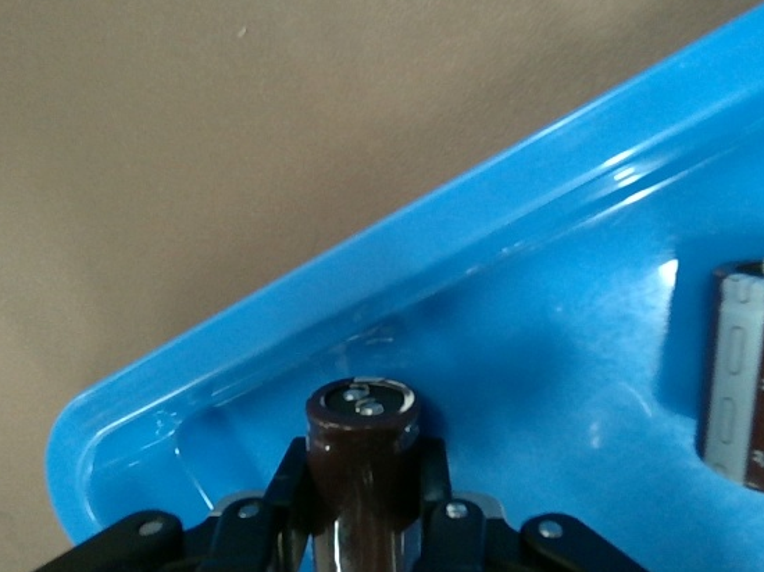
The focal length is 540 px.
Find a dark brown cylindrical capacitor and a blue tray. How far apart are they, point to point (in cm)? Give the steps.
Dark brown cylindrical capacitor: pixel (363, 418), depth ≈ 12.8 cm
Blue tray: pixel (536, 293), depth ≈ 13.9 cm
Gap in the image plane ≈ 5.3 cm
Depth gap = 13.9 − 12.8 = 1.1 cm
Straight-line distance = √(gap in the image plane² + depth gap²) = √(5.3² + 1.1²) = 5.4 cm
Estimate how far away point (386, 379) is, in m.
0.150
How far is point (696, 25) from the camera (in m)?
0.121
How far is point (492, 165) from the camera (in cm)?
10.5
